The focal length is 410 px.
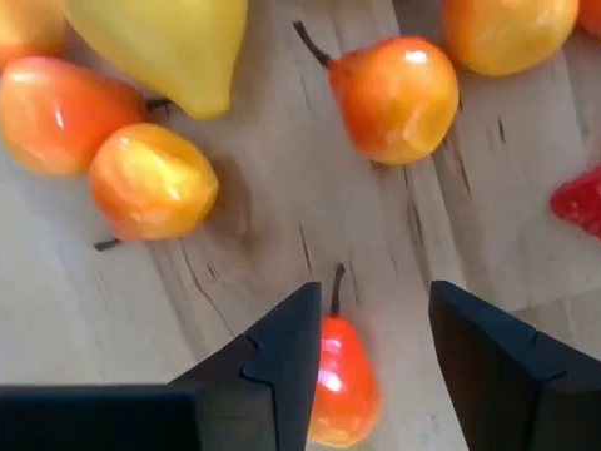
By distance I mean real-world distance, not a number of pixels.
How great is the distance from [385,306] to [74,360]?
10.8cm

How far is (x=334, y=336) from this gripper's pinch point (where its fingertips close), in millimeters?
23

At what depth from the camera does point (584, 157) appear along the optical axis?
0.369 ft

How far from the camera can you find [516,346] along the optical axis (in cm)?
6.5

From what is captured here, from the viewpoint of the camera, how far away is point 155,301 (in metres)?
0.14

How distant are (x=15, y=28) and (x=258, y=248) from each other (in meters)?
0.08

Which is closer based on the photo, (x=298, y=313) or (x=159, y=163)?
(x=298, y=313)

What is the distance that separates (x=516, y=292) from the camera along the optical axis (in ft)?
0.40

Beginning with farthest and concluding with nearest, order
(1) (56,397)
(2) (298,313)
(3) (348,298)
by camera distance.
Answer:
1. (3) (348,298)
2. (2) (298,313)
3. (1) (56,397)

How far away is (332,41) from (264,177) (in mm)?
45

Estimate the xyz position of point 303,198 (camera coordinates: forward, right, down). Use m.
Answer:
(0.127, 0.001, -0.008)

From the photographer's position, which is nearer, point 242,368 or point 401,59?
point 242,368

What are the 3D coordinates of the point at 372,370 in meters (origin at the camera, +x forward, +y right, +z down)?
(0.134, 0.024, 0.049)

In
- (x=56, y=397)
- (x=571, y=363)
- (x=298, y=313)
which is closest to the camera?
(x=56, y=397)

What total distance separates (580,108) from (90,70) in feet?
0.45

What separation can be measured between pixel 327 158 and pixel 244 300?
0.175ft

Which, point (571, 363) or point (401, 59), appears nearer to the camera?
point (571, 363)

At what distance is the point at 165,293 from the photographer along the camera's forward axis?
139 millimetres

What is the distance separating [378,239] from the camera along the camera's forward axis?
0.13 metres

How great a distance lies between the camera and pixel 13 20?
10.7 centimetres

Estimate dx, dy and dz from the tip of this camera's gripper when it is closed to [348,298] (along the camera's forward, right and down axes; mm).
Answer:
(24, -7, 5)

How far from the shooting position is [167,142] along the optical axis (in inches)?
4.33

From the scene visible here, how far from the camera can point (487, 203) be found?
0.391 feet

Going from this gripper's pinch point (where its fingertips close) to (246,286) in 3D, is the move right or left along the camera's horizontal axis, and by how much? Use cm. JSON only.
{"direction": "left", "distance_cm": 4.0}

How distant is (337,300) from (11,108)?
0.10m

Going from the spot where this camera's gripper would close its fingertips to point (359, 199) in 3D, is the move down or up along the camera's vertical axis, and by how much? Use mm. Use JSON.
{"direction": "up", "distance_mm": 27}

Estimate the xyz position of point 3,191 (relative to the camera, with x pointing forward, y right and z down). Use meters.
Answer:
(0.140, -0.095, -0.011)
